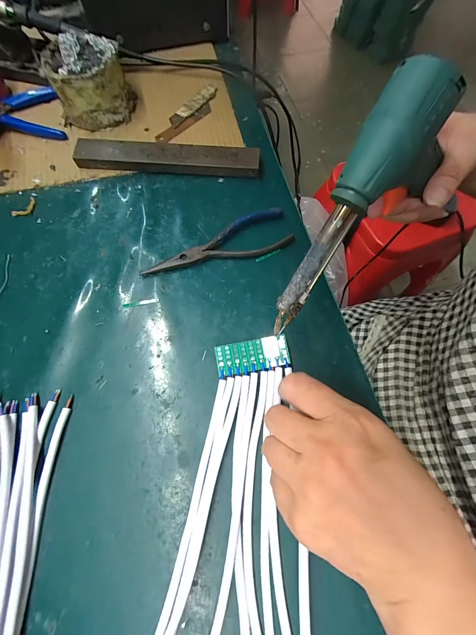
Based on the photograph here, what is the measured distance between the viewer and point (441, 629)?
13.2 cm

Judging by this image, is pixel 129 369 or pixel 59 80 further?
pixel 59 80

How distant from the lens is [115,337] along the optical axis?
0.879 ft

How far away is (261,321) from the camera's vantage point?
0.271 m

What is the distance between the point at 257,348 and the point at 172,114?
328 mm

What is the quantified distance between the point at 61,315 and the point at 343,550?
0.285 meters

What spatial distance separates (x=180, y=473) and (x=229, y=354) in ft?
0.332

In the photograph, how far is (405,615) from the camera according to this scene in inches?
5.50

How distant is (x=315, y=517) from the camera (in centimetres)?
14.9

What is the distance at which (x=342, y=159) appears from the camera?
1.385m

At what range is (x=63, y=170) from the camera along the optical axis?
0.338 meters

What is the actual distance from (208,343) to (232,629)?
0.198m

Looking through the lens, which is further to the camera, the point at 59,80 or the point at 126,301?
the point at 59,80

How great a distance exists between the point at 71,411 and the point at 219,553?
16.1cm

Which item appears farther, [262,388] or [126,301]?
[126,301]

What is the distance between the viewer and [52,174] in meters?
0.337

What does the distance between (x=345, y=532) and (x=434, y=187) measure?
239 millimetres

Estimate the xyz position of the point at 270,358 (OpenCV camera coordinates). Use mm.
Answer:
(29, 36, 251)

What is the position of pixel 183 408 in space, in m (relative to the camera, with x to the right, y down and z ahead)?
(-0.046, 0.077, 0.243)

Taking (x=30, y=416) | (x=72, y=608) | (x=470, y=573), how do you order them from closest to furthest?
1. (x=470, y=573)
2. (x=72, y=608)
3. (x=30, y=416)

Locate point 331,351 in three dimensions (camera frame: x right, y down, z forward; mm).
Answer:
(84, 31, 260)

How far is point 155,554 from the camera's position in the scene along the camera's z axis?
0.682 ft

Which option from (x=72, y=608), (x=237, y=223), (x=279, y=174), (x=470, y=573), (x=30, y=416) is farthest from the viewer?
(x=279, y=174)
